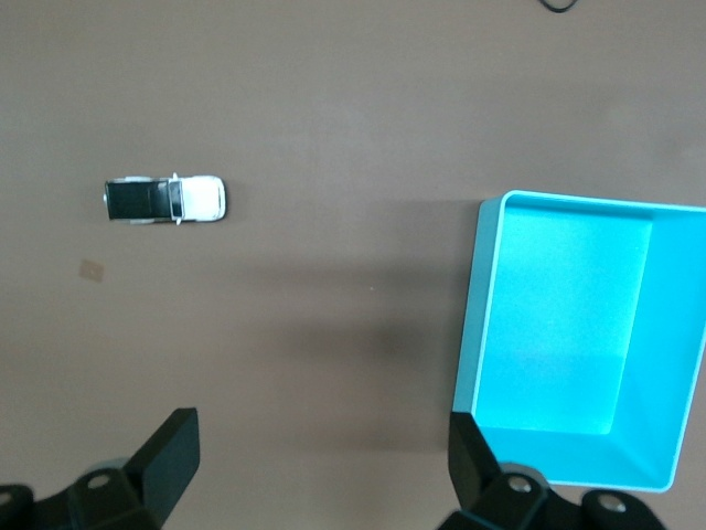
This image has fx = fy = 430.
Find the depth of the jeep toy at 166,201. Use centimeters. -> 49.1cm.
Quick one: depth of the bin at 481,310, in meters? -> 0.464m.
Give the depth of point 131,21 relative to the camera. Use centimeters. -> 48.6cm.
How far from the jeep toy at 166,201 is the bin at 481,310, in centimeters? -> 37.7cm.
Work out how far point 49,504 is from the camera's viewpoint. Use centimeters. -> 10.6cm.
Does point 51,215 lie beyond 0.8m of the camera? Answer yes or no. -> No.
